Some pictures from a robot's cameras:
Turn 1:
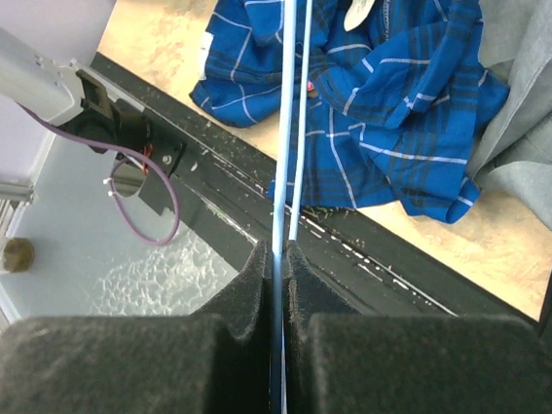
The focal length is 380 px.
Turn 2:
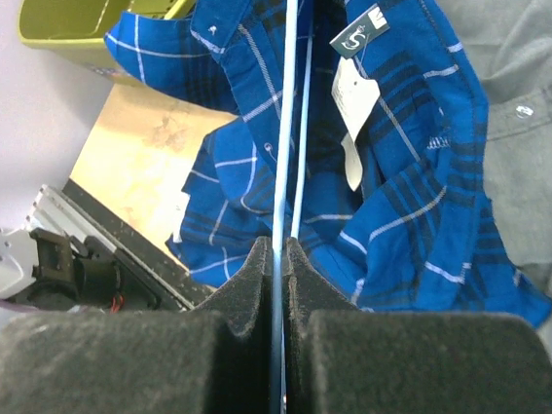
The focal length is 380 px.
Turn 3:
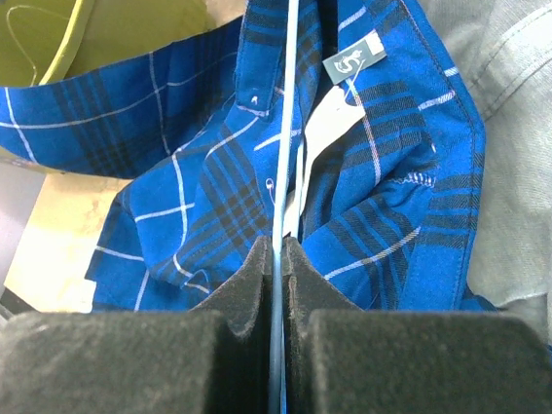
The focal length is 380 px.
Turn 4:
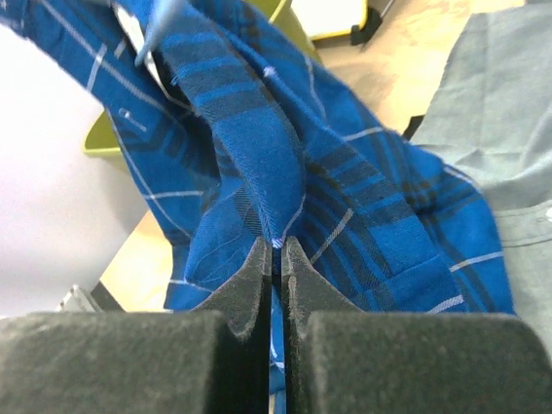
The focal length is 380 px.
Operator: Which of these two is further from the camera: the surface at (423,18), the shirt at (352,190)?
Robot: surface at (423,18)
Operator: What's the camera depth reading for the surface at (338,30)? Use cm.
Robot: 62.0
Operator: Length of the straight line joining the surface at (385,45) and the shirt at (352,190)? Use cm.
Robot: 47.3
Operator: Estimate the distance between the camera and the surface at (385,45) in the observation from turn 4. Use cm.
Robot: 57.9
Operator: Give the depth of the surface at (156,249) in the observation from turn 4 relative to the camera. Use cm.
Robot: 64.8
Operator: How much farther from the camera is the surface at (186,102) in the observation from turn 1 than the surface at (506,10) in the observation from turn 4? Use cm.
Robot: 27.9
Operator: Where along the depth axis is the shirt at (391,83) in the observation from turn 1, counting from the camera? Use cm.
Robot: 31.6
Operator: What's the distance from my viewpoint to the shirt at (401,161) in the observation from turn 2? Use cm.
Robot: 26.8
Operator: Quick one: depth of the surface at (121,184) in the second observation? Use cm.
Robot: 61.6
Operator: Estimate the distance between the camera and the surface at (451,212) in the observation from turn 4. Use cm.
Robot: 27.6
